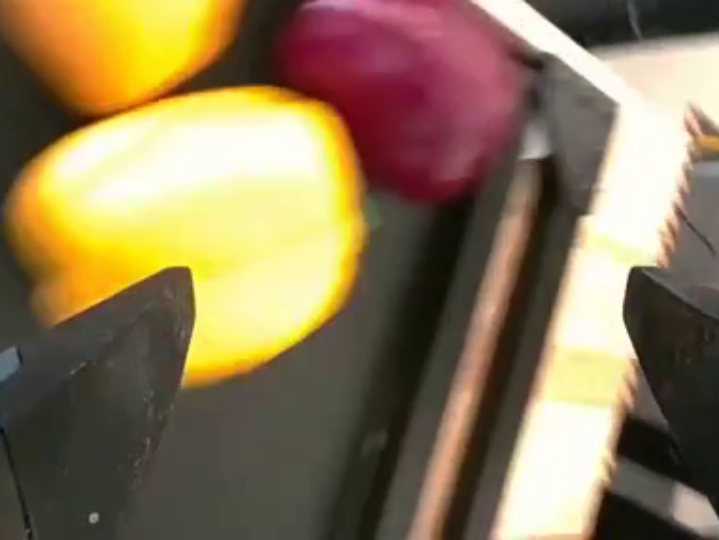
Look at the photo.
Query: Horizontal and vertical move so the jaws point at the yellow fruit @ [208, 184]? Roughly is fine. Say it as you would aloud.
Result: five centimetres to the left, then one centimetre up
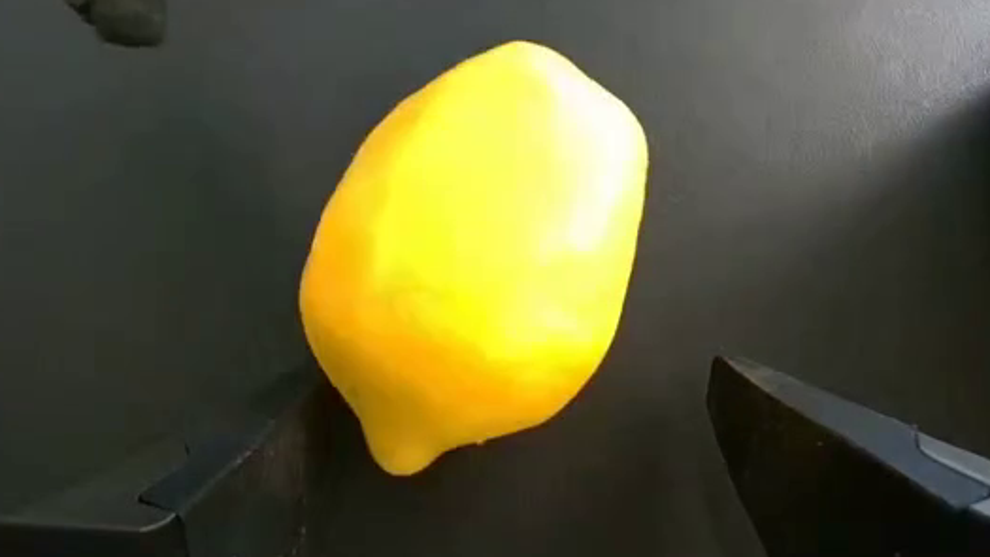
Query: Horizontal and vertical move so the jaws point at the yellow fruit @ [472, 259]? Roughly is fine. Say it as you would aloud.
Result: one centimetre to the left, then three centimetres up
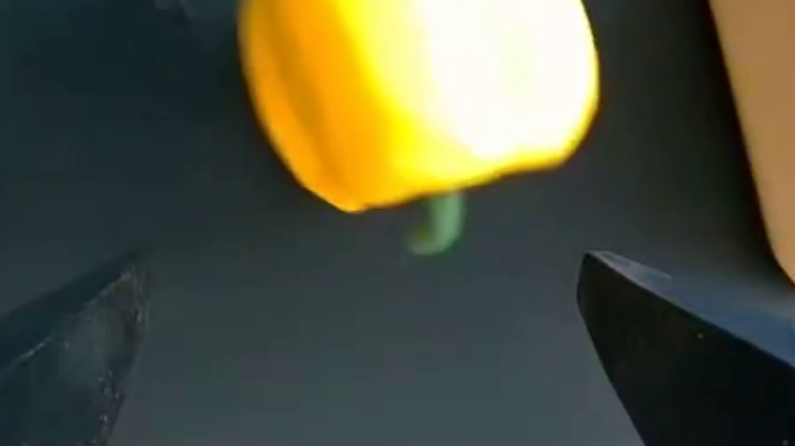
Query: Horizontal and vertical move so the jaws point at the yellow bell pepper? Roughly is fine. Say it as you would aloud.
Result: one centimetre to the right, then four centimetres up
